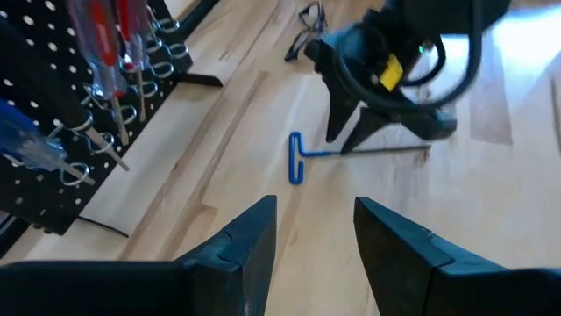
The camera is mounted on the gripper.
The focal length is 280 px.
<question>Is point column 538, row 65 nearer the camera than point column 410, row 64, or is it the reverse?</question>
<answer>point column 410, row 64</answer>
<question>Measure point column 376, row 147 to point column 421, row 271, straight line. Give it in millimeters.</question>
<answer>306 millimeters</answer>
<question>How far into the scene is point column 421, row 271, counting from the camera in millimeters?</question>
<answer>60 millimeters</answer>
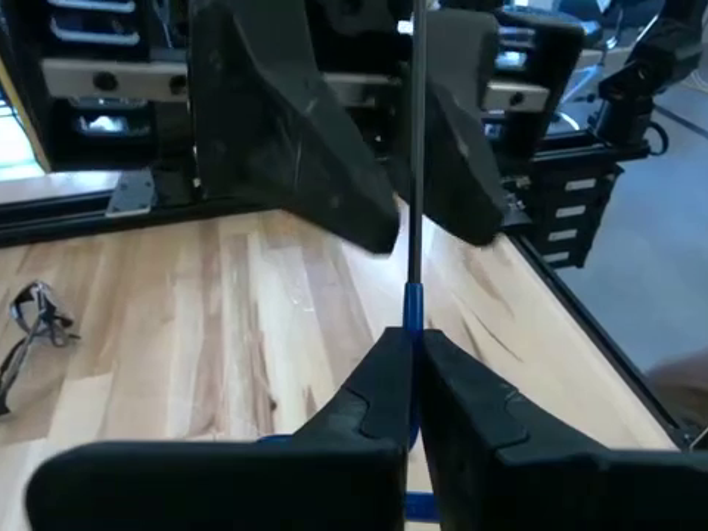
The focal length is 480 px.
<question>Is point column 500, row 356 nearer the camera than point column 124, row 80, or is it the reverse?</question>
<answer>point column 124, row 80</answer>
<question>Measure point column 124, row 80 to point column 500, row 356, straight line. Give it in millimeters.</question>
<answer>357 millimeters</answer>
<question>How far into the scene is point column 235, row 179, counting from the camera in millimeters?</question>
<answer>148 millimeters</answer>
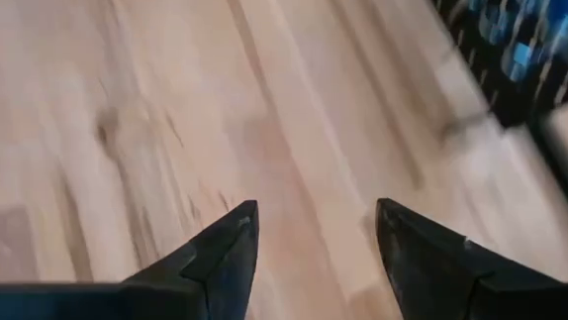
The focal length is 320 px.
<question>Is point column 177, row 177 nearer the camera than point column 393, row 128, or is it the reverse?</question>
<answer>point column 177, row 177</answer>
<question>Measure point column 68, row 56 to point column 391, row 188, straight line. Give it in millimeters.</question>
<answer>281 millimeters</answer>
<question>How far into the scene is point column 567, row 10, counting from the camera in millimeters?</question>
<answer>253 millimeters</answer>
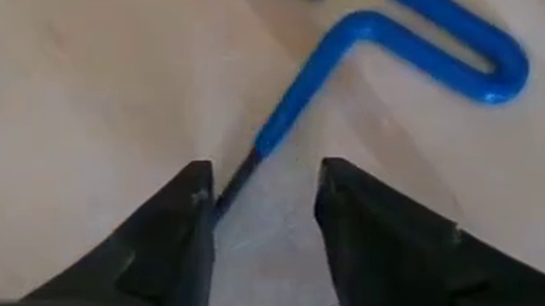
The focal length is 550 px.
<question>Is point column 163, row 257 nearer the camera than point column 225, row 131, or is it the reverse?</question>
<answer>point column 163, row 257</answer>
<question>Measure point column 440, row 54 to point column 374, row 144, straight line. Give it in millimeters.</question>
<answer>25 millimeters</answer>
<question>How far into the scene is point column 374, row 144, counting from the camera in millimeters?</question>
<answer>123 millimeters</answer>
